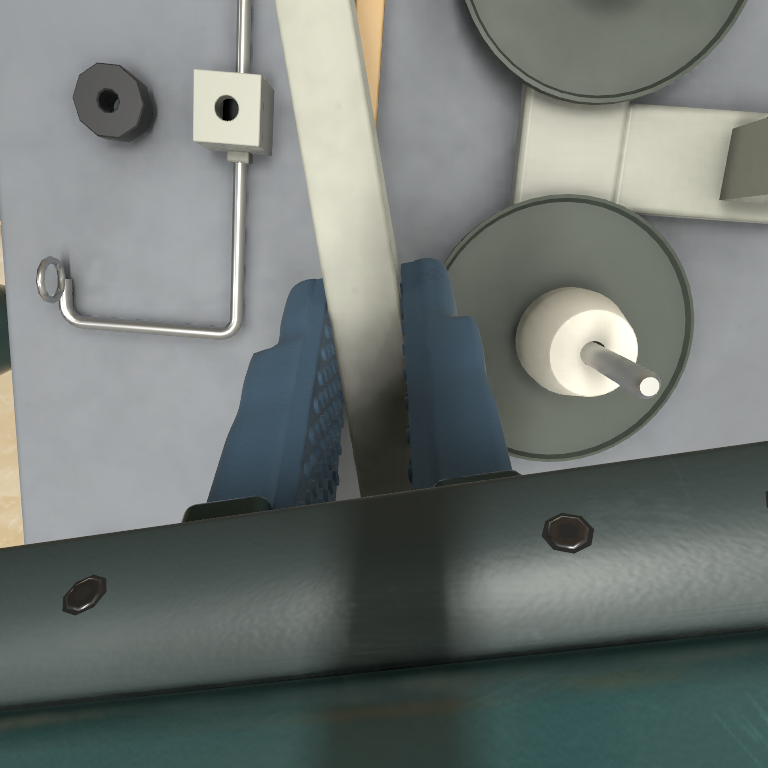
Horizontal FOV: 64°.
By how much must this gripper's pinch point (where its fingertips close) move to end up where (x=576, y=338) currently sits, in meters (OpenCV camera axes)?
(0.071, 0.003, 0.065)

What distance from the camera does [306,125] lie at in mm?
131

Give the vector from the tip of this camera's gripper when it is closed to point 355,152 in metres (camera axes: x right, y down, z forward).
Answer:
(-0.004, -0.030, -0.021)

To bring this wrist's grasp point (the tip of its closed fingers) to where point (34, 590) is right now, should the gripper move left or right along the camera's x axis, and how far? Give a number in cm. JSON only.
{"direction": "left", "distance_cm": 3.6}

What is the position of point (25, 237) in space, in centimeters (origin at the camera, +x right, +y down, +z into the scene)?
(-16.6, -6.8, 28.2)

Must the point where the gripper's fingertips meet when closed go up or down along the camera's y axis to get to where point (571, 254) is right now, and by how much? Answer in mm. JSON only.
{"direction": "up", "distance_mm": 35}

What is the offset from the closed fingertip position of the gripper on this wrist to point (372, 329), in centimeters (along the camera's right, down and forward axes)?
(0.0, 0.8, -1.9)

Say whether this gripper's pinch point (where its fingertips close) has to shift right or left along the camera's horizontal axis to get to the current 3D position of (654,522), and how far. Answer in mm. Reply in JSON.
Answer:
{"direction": "right", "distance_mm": 28}

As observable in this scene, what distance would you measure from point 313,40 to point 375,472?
0.306 ft

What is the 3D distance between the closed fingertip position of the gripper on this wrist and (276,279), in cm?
14.6

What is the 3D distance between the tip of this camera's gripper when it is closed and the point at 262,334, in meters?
0.151

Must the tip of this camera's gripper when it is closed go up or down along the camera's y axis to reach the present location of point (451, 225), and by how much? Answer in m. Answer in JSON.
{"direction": "up", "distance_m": 0.053}

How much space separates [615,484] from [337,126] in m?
0.100

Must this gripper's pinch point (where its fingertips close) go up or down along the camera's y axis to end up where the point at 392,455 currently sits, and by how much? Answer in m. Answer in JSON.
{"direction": "down", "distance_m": 0.035}

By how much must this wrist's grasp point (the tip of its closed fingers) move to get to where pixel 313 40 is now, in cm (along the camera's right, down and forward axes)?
(-1.2, -5.3, -2.1)

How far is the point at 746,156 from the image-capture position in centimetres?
24.5

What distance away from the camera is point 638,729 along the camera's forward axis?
0.044 metres

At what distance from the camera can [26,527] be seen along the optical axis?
316mm

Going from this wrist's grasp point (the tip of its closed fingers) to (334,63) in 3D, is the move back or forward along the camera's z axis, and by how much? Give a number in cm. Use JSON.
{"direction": "back", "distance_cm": 2.2}
